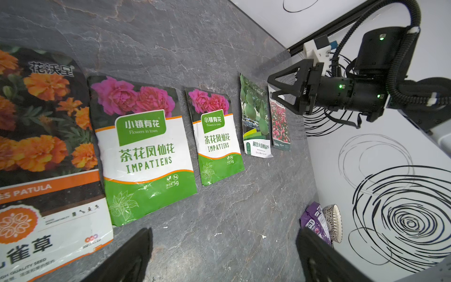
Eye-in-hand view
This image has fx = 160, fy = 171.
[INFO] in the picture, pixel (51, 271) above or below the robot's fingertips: below
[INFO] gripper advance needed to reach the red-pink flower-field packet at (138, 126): 111 millimeters
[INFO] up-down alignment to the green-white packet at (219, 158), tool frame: 57 millimeters down
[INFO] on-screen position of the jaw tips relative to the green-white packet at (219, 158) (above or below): below
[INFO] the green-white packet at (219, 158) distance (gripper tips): 180 millimeters
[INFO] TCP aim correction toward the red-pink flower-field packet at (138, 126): 100 millimeters to the left / 20 millimeters up
